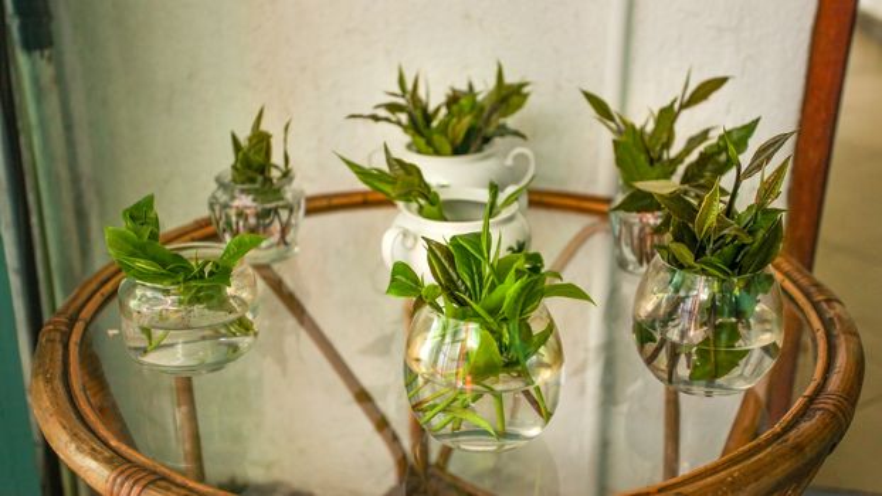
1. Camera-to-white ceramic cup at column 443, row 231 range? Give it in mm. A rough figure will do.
Roughly 1084 millimetres
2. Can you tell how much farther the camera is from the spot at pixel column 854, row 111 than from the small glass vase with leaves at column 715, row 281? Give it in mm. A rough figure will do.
Roughly 274 millimetres
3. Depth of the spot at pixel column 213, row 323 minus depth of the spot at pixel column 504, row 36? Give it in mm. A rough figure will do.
Roughly -307 millimetres
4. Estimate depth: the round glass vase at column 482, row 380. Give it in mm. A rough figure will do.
Roughly 913 millimetres
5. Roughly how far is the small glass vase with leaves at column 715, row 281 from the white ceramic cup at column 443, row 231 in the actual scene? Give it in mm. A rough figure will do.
Roughly 219 millimetres
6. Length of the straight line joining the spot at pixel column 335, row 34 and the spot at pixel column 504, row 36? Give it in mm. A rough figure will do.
Roughly 154 millimetres
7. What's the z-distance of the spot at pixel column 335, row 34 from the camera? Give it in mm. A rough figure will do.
Roughly 1332 millimetres
